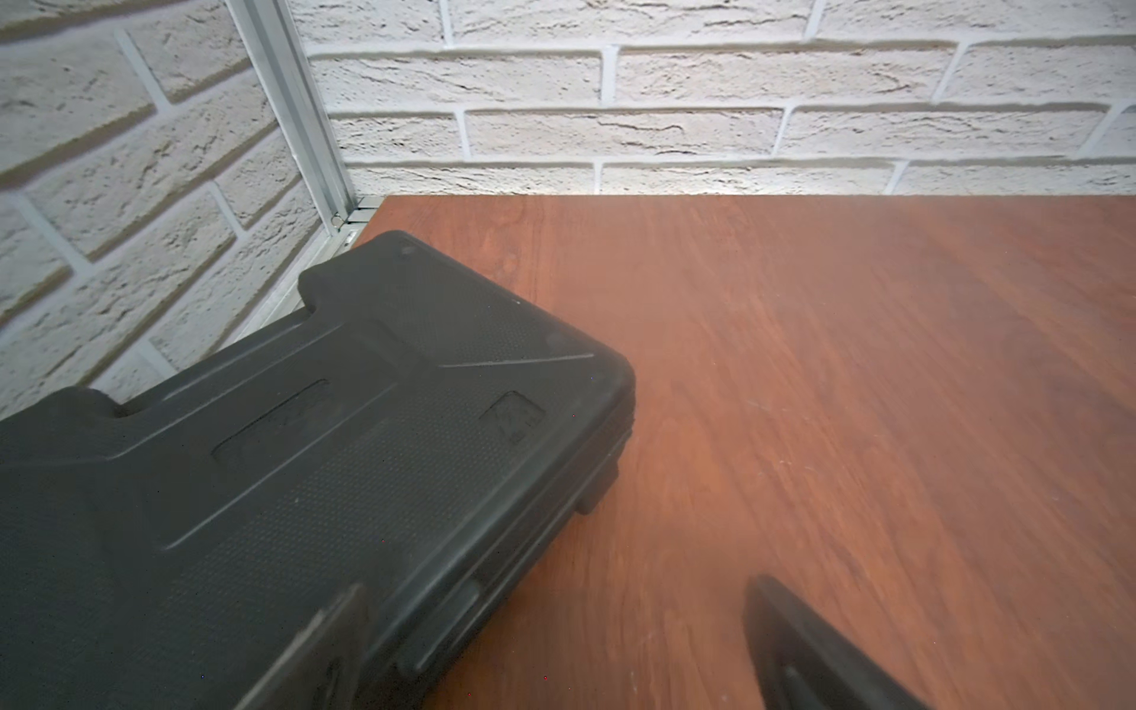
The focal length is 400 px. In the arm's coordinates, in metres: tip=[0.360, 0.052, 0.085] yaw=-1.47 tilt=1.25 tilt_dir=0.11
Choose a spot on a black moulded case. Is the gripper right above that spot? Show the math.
Black moulded case: at (270, 533)
Where the gripper would land: (560, 664)
Gap right in the picture ~ -0.093 m
Gap up in the picture ~ 0.023 m
Picture right, in the arm's axes = (cos(yaw), sin(yaw)) = (cos(-1.47), sin(-1.47)) = (0.101, -0.995)
Picture up, in the arm's axes = (-sin(yaw), cos(yaw)) = (0.995, 0.101)
Move = gap right * picture right + gap up * picture up = -0.093 * (0.101, -0.995) + 0.023 * (0.995, 0.101) = (0.013, 0.095) m
Target = tip + move = (0.360, 0.052) + (0.013, 0.095) = (0.373, 0.147) m
Length of the move = sqrt(0.013**2 + 0.095**2) = 0.096 m
Lined up (within 0.02 m)? 0.096 >= 0.02, so no
